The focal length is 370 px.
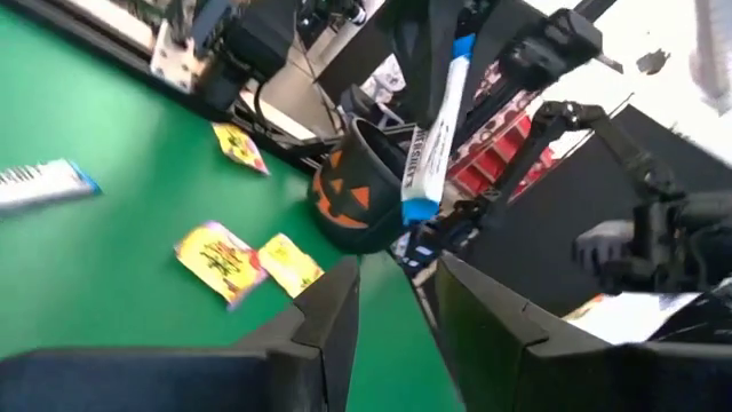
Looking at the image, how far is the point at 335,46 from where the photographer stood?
4369mm

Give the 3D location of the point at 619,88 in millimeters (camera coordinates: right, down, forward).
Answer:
(2192, -1051, 3203)

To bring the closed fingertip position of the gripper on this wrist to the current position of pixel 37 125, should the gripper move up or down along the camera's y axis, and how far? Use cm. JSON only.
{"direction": "up", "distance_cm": 8.9}

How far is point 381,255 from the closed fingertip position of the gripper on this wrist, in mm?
498

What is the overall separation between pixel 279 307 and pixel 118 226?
156 mm

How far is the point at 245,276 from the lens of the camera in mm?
348

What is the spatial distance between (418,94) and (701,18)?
362.0 cm

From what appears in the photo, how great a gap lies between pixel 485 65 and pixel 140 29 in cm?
54.8

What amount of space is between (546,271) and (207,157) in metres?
2.002

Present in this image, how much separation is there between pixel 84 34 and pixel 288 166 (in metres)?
0.290

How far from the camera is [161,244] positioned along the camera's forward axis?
0.312 m

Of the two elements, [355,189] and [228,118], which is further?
[228,118]

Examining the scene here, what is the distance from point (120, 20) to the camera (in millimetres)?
507

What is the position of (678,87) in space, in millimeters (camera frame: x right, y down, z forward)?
(2579, -1009, 3044)

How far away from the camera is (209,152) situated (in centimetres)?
45.6

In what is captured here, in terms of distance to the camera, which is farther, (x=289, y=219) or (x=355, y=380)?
(x=289, y=219)

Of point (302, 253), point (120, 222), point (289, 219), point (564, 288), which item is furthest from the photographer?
point (564, 288)

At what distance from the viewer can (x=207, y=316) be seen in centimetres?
29.6

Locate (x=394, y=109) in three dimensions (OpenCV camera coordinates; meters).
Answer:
(0.199, -0.773, 2.874)

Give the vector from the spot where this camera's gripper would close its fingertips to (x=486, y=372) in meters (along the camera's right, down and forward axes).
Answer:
(0.013, 0.013, -0.036)

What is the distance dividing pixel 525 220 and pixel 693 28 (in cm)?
214.0

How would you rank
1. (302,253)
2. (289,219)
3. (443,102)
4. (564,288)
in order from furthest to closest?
(564,288), (289,219), (302,253), (443,102)

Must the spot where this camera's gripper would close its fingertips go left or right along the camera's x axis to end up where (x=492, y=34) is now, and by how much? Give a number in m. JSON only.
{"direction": "right", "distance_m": 0.054}

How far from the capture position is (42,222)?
254mm

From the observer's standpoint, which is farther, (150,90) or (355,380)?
(150,90)

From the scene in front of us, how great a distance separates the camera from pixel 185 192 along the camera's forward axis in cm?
37.7

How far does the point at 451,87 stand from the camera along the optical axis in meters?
0.184
